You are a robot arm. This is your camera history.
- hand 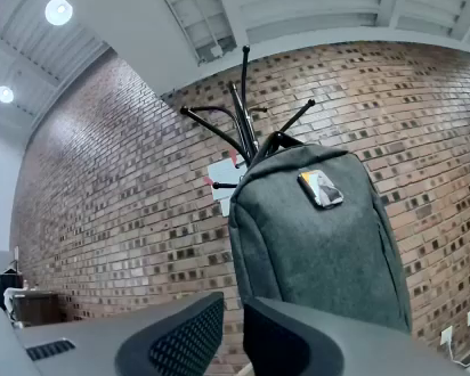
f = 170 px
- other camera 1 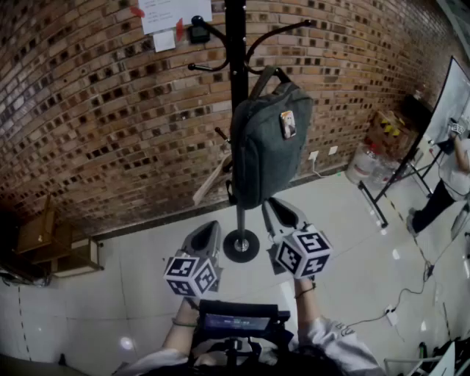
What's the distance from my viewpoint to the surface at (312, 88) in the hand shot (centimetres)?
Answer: 98.1 cm from the camera.
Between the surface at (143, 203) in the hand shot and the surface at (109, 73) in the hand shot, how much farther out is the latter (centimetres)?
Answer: Estimated 90.9 cm.
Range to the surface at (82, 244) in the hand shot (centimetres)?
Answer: The depth is 114.6 cm.
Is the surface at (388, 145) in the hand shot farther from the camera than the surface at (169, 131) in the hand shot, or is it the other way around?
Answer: I'd go with the surface at (169, 131) in the hand shot.
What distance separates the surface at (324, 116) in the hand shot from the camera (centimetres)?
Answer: Somewhere near 90.3 cm.
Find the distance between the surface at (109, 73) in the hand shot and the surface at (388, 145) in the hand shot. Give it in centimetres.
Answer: Somewhere around 319.7 cm.
